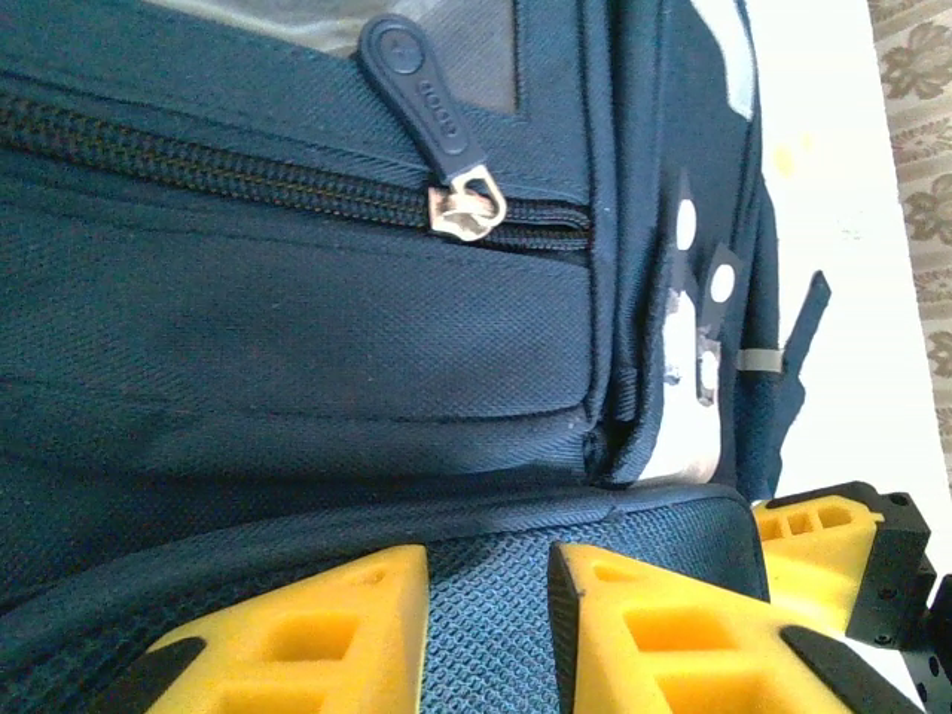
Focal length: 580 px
Prompt: Relative to the zipper track at (34, 127), is a leftward gripper move in the camera view a move away from or toward it?
A. away from
B. toward
Response: B. toward

Prompt: If the camera had to face away from the bag at (289, 304), which way would it rotate, left or right?
A. right
B. left
Response: A. right

